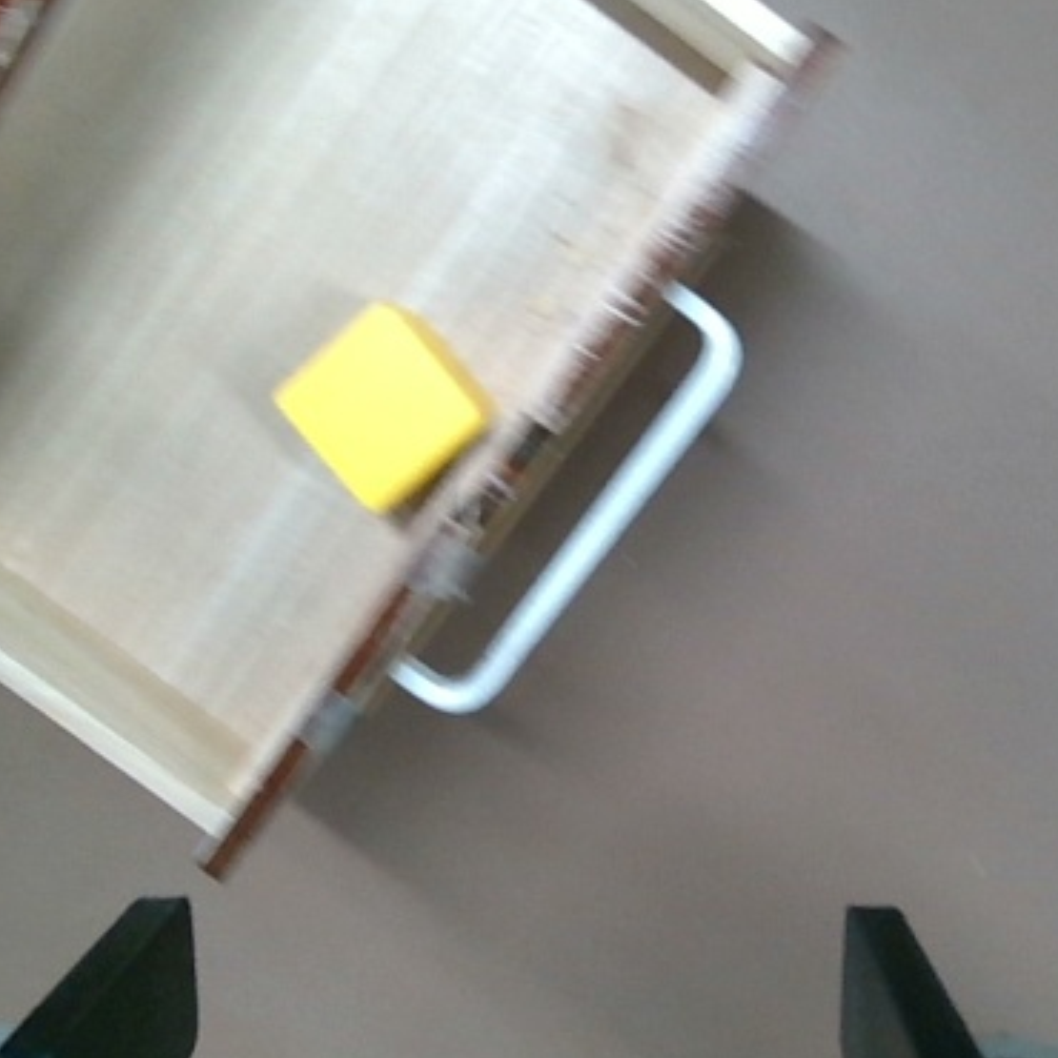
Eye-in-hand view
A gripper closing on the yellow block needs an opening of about 0.054 m.
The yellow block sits 0.353 m from the camera.
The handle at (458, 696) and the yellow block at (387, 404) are 0.104 m apart.
